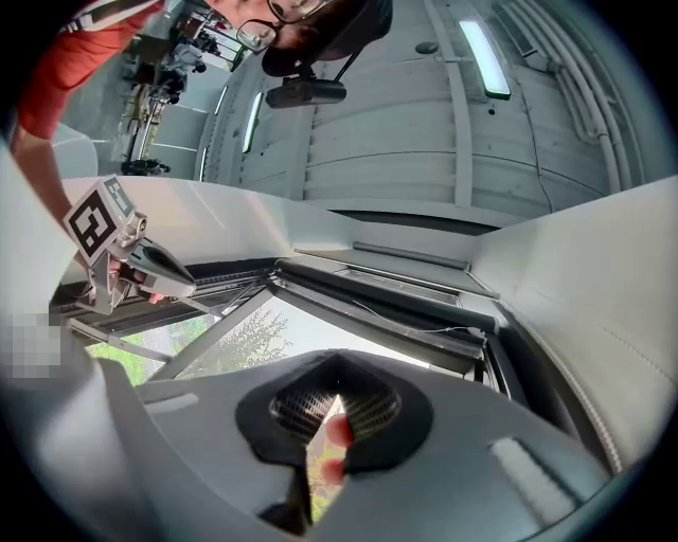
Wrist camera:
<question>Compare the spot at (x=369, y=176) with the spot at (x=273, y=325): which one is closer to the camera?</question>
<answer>spot at (x=273, y=325)</answer>
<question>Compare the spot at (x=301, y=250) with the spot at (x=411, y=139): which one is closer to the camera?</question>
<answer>spot at (x=301, y=250)</answer>
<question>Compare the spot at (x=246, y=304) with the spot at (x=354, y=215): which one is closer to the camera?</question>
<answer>spot at (x=246, y=304)</answer>
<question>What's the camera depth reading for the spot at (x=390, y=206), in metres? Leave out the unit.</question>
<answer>1.125</answer>
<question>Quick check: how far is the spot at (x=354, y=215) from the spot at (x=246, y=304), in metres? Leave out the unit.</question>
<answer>1.122</answer>
